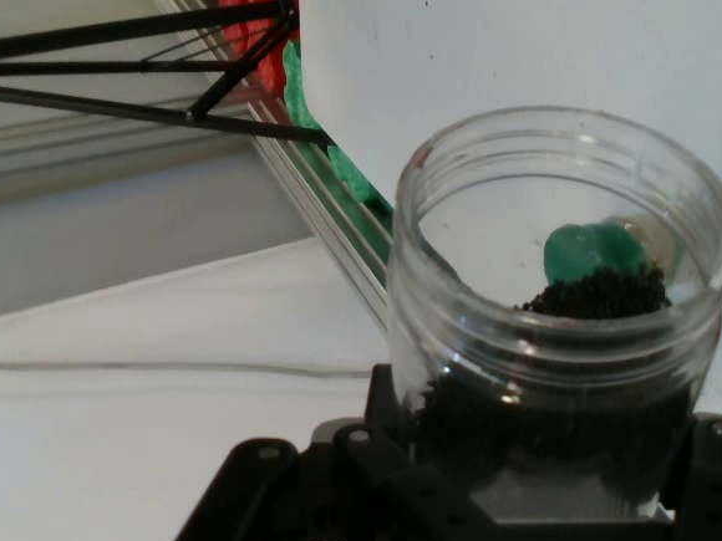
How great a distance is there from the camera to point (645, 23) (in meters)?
0.361

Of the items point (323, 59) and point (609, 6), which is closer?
point (609, 6)

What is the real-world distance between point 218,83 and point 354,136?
0.671 ft

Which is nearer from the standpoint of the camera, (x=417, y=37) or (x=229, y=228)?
(x=417, y=37)

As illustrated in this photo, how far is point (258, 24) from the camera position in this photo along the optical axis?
1.081 meters

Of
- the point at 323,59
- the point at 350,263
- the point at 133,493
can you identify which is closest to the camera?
the point at 133,493

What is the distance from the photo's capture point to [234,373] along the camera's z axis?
2.630 ft

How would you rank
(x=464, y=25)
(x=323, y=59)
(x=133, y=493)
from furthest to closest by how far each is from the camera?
(x=323, y=59)
(x=133, y=493)
(x=464, y=25)

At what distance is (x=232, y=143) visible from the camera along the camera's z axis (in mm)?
1145

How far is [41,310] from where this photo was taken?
33.85 inches

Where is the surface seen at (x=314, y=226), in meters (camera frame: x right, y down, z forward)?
(-0.059, -0.055, 0.949)

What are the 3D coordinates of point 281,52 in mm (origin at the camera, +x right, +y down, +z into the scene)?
(-109, -300, 1039)

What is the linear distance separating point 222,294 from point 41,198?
1.032 ft

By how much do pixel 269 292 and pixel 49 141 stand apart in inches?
15.91

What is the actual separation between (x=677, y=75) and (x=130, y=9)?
1455 mm

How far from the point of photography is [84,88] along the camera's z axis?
3.831ft

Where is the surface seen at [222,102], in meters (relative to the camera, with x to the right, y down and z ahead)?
(-0.205, -0.249, 1.117)

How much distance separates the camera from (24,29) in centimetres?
147.0

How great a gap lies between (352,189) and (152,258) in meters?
0.265

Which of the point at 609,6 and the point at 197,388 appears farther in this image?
the point at 197,388

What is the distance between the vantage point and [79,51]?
1.196 m

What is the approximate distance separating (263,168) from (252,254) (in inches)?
7.94

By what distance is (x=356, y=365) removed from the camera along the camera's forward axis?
0.810 meters
